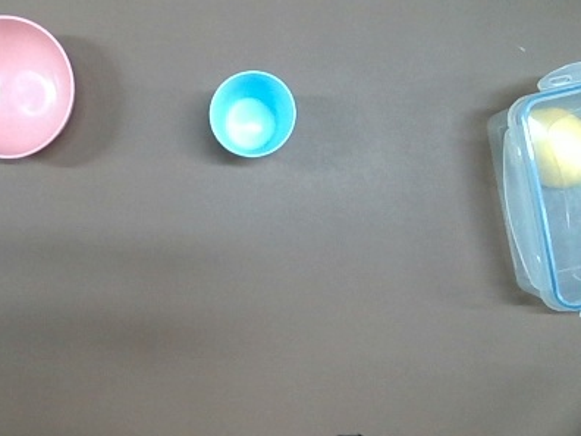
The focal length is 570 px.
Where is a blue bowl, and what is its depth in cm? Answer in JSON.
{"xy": [253, 110], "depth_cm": 58.3}
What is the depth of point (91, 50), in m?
0.587
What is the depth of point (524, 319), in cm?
59.3
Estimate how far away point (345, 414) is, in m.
0.608
